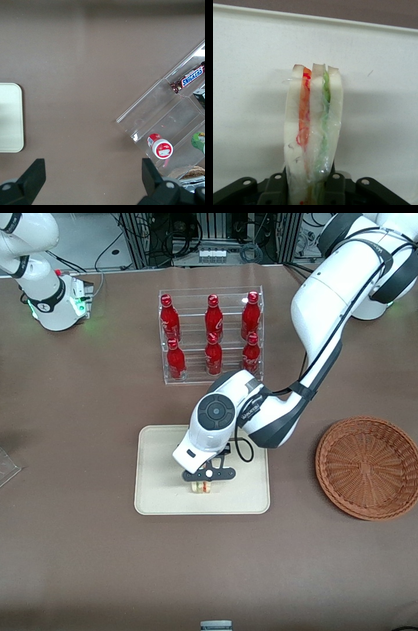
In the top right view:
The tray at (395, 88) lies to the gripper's right.
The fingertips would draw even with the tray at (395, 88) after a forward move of 7 centimetres.
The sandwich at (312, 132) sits 5 centimetres from the gripper's fingertips.
